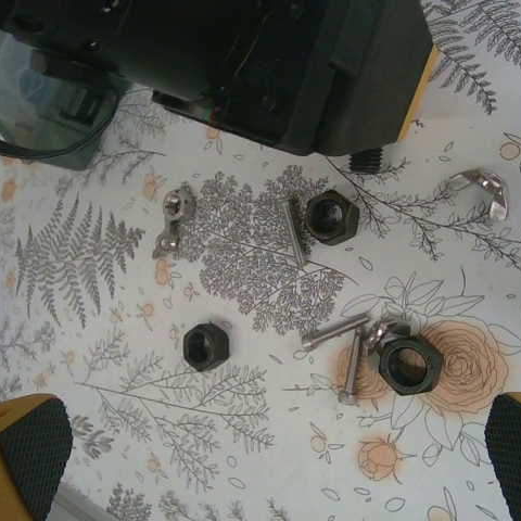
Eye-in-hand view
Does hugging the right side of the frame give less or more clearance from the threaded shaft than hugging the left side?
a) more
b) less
b
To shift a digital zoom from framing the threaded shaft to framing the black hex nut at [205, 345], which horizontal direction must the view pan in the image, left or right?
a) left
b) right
a
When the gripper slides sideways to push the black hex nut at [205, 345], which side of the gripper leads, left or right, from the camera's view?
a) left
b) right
a
